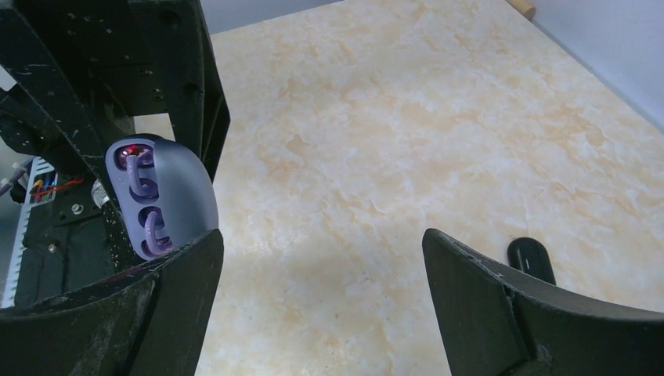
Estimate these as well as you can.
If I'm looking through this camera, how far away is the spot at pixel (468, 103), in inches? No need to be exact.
20in.
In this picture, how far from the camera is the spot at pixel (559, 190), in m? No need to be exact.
0.41m.
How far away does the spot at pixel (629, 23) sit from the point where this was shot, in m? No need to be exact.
0.47m.
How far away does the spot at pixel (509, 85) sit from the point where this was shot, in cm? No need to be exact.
51cm.
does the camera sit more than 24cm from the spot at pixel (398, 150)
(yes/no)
Yes.
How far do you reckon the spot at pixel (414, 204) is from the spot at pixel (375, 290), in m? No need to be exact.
0.12m.
